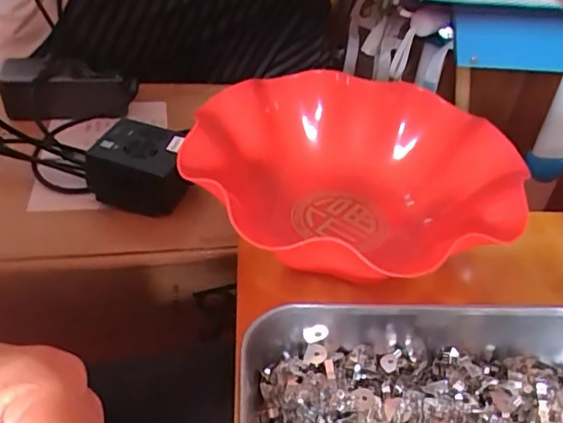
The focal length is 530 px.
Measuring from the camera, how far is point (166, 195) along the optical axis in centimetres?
47.6

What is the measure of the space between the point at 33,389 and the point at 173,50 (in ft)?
2.108

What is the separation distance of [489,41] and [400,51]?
9.9 centimetres

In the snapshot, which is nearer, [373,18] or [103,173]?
[103,173]

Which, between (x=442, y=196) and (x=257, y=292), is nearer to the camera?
(x=257, y=292)

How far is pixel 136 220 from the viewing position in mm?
488

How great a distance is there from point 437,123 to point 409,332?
19.0 cm

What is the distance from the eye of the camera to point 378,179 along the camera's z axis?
436 mm

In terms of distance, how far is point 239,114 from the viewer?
44.4cm

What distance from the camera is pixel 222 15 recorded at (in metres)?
0.761

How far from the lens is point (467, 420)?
25.5 cm

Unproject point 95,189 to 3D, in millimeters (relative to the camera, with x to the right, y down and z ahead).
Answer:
(-172, -20, 491)

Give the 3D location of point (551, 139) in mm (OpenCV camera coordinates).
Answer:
(363, -97, 713)

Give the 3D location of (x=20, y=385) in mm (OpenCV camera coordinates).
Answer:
(-74, 49, 150)

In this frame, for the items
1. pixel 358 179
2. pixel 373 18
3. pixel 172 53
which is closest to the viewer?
pixel 358 179

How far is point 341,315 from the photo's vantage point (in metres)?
0.283

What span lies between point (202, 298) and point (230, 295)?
1.05 inches

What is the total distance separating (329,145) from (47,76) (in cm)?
32.0

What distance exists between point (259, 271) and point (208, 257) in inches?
4.50

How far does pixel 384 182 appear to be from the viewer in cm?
43.3

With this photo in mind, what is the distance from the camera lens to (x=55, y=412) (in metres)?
0.148

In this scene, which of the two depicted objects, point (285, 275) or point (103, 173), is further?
point (103, 173)

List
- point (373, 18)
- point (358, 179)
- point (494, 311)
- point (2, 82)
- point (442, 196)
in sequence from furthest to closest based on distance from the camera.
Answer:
point (373, 18) > point (2, 82) > point (358, 179) > point (442, 196) > point (494, 311)
